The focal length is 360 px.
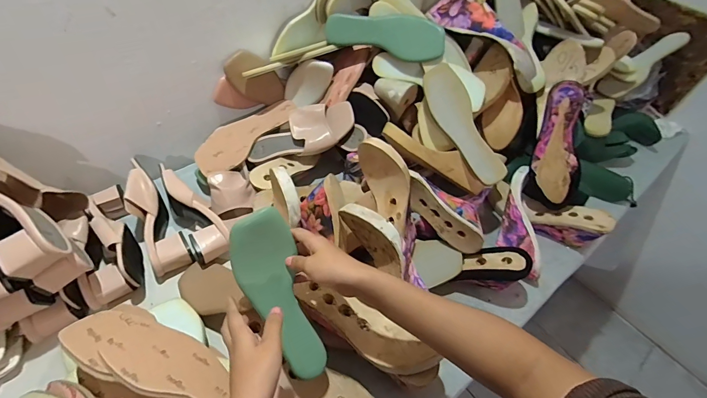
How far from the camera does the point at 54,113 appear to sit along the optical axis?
55.9cm

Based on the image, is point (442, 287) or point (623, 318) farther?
point (623, 318)

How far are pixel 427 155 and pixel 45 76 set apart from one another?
612 millimetres

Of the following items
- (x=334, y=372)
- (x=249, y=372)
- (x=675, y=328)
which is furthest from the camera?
(x=675, y=328)

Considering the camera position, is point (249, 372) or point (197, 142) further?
point (197, 142)

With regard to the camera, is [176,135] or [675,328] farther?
[675,328]

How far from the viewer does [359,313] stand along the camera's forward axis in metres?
0.517

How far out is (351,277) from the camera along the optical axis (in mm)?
410

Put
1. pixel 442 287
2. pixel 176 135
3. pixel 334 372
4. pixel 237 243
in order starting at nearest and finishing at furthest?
pixel 237 243
pixel 334 372
pixel 442 287
pixel 176 135

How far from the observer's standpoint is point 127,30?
55.8 cm

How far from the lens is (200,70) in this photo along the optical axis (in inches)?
26.91

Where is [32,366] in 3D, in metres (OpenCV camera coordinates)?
(-0.477, 0.249, 0.528)

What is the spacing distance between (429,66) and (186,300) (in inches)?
24.01

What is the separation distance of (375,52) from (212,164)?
412 mm

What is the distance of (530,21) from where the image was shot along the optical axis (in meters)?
0.764

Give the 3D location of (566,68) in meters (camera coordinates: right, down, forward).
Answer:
(0.439, -0.270, 0.734)

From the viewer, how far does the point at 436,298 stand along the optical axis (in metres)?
0.395

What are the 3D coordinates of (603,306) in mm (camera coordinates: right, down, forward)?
(957, 411, 1360)

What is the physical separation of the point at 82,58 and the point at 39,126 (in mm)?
131

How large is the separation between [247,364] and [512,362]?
10.23 inches

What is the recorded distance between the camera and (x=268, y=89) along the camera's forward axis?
0.769m

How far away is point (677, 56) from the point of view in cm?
89.7

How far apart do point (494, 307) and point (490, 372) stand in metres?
0.301
